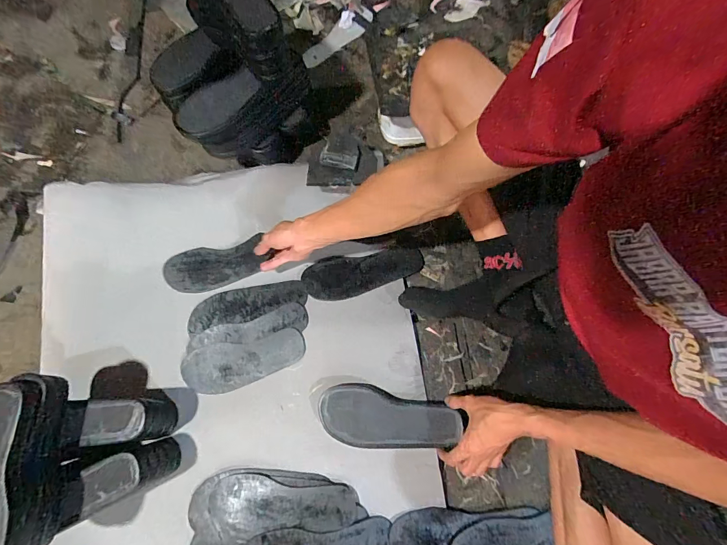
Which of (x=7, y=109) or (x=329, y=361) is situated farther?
(x=7, y=109)

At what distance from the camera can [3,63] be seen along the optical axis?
90.8cm

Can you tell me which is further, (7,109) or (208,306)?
(7,109)

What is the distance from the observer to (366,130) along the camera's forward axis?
824 millimetres

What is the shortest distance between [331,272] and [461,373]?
313mm

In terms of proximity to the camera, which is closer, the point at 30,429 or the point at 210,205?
the point at 30,429

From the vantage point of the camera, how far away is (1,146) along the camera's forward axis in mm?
848

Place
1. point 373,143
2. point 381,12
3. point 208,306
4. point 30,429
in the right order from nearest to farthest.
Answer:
1. point 30,429
2. point 208,306
3. point 373,143
4. point 381,12

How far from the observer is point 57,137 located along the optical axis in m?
0.88

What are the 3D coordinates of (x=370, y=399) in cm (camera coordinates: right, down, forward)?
(1.2, 22.2, 62.6)

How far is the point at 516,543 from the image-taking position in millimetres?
589

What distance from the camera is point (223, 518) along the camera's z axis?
62.2 cm

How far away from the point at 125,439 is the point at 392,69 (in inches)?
31.41

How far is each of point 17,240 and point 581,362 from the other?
3.831ft

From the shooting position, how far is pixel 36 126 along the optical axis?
883 millimetres

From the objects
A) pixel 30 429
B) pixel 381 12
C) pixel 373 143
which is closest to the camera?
pixel 30 429

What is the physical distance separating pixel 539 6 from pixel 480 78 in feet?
1.84

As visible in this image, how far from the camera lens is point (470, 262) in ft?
2.40

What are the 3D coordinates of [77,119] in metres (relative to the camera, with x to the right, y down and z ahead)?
(-0.693, -0.371, 0.868)

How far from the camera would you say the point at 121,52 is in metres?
0.93

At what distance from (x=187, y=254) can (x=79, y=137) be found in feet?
1.39

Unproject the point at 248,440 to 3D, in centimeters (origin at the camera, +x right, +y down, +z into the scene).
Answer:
(-21.1, 30.8, 65.5)

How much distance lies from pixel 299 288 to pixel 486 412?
1.317 ft
